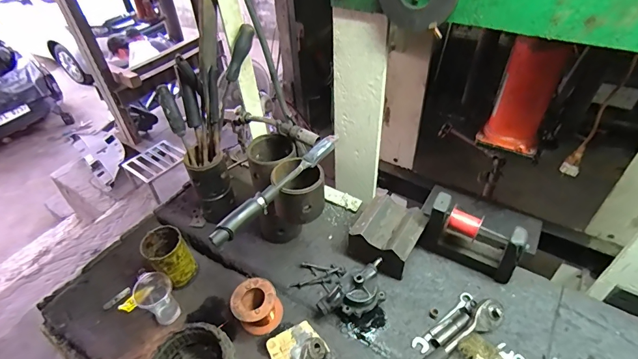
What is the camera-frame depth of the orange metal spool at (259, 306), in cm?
66.7
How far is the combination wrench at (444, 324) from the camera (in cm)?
65.6
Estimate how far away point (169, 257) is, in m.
0.689
